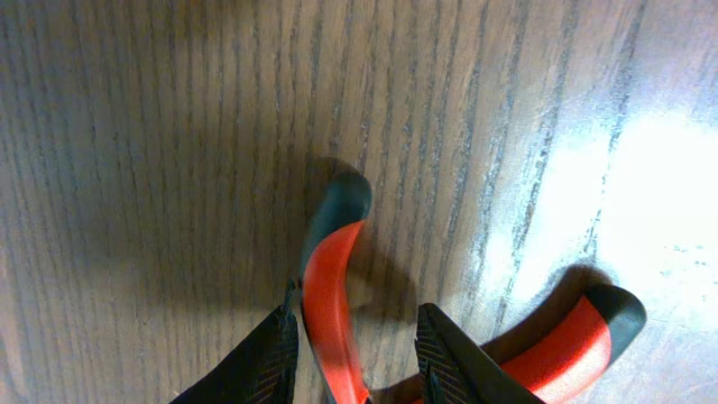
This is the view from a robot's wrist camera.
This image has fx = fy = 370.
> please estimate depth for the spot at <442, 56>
about 8.0 cm
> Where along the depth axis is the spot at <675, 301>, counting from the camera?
about 9.1 cm
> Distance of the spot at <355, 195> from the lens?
about 8.8 cm
